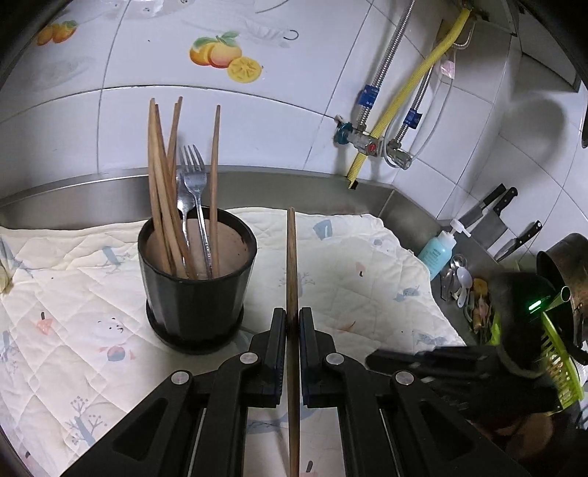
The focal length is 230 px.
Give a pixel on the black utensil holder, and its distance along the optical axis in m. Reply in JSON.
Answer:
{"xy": [194, 293], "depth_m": 0.147}

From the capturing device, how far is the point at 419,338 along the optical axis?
31.1cm

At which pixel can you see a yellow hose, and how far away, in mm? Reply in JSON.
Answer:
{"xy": [413, 83], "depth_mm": 276}

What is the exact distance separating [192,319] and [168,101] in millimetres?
243

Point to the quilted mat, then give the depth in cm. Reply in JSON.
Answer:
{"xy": [349, 278], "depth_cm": 37.6}

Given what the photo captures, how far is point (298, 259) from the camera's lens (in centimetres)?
36.6

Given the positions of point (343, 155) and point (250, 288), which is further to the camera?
point (343, 155)

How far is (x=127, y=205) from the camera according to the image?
0.727 feet

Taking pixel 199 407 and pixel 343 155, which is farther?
pixel 343 155

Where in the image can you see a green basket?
[554, 352]

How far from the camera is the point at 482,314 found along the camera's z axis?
42.3cm

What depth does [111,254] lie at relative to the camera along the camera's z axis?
22.9 cm

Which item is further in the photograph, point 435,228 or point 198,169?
point 435,228

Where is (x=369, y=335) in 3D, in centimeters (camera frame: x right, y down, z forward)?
(10.7, 11.4, 29.4)

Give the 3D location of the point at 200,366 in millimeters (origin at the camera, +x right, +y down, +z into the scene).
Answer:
(-94, 112, 193)

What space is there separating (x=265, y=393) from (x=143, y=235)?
16.0cm

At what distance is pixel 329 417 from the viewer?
0.19 meters

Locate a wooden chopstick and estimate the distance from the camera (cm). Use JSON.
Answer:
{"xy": [291, 264], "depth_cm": 15.7}

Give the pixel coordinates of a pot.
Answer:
(566,264)

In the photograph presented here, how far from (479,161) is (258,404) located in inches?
28.28

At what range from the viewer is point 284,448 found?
6.06 inches

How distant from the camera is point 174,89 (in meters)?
0.18

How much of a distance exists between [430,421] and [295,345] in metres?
0.09
